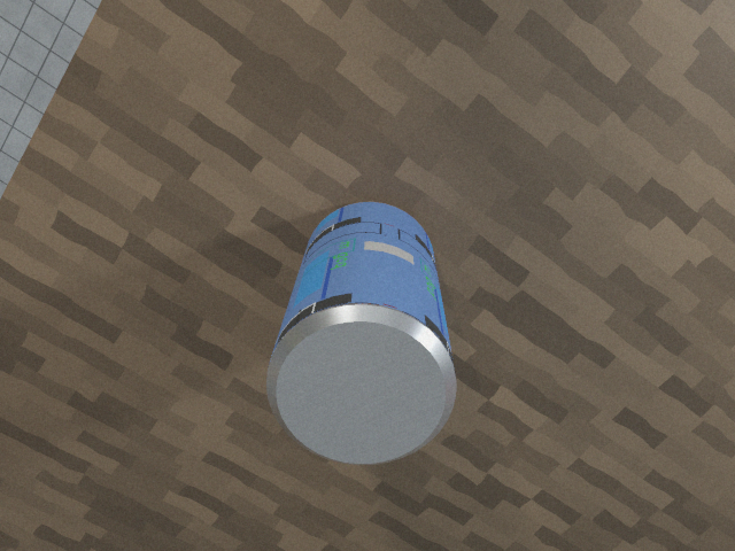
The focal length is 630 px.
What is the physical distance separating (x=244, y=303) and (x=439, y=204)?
0.116m

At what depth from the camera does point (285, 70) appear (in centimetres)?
29.0

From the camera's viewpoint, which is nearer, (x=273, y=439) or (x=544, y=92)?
(x=544, y=92)

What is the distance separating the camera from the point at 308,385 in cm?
21.4

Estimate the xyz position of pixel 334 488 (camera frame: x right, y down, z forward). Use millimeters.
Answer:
(-20, 131, 389)

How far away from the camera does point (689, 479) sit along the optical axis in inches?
14.92

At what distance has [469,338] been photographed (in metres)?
0.344

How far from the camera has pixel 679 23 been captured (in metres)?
0.277

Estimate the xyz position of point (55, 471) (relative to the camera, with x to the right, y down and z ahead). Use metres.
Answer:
(-0.189, 0.119, 0.389)

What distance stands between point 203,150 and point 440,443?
0.212m

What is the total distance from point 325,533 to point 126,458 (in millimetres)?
131

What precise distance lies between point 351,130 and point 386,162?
0.074 ft

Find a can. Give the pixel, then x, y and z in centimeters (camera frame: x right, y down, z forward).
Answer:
(364, 341), at (-0.1, 2.2, 20.7)

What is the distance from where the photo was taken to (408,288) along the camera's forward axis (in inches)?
8.93

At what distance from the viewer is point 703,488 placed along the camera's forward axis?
0.381 meters

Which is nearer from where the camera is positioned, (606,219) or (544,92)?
(544,92)

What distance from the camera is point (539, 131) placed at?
298 mm
